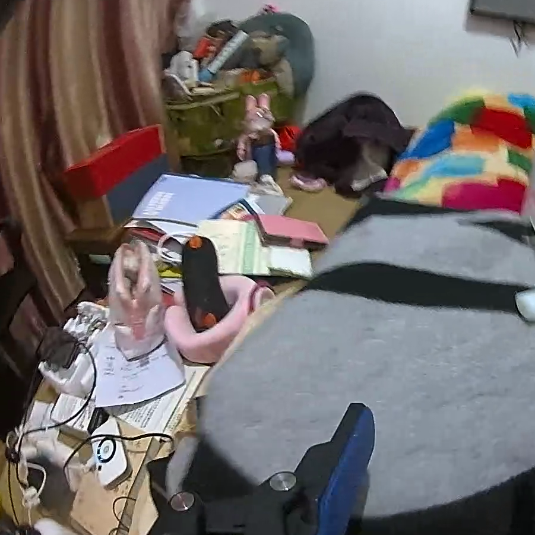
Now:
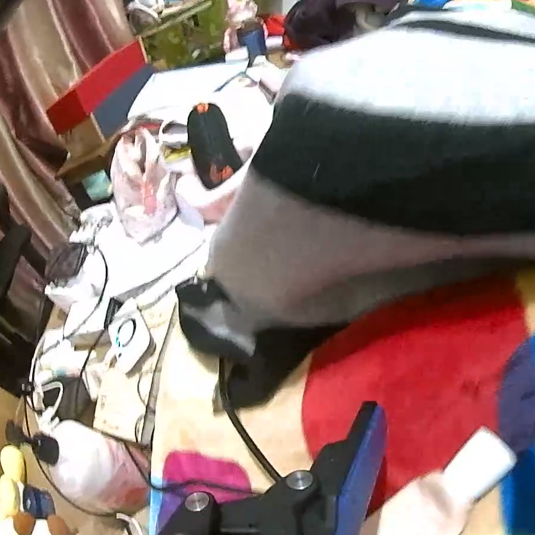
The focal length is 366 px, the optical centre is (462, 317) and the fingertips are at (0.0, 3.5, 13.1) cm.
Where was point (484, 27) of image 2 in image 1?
[428, 271]
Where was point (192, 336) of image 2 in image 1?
[156, 500]
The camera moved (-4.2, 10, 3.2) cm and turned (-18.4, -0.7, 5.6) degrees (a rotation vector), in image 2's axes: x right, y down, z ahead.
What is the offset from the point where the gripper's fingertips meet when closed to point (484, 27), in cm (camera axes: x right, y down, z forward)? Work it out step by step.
Match in image 1: (428, 271)
Lens distortion: too large to triangulate
Depth by eye ≈ 20.2 cm
Right of the camera ≈ 1.6 cm
Down from the camera ≈ -21.0 cm
From the fingertips = (right, down, depth) - fingertips = (1.6, -21.0, 20.2) - (0.0, 3.5, 13.1) = (1.6, -24.5, 7.1) cm
If I closed now, would that point be between the fingertips? no
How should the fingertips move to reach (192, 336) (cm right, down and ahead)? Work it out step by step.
Match in image 1: (156, 500)
Lens distortion: too large to triangulate
Depth by eye ≈ 20.7 cm
Right of the camera ≈ -19.2 cm
Down from the camera ≈ 1.4 cm
From the fingertips = (right, down, depth) - fingertips = (-19.2, 1.4, 20.7) - (0.0, 3.5, 13.1) = (-19.2, -2.1, 7.6) cm
If I closed now, would that point be between the fingertips? no
